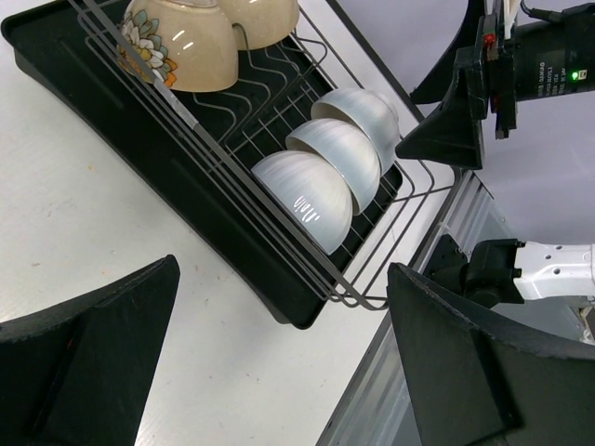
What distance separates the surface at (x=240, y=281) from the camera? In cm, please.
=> 42.8
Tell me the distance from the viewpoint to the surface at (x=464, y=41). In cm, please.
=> 32.5
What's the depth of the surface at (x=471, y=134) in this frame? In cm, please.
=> 28.8
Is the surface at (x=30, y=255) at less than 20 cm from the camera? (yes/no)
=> No.
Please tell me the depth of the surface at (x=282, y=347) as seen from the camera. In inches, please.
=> 17.2
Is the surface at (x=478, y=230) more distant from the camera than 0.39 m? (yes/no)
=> Yes.
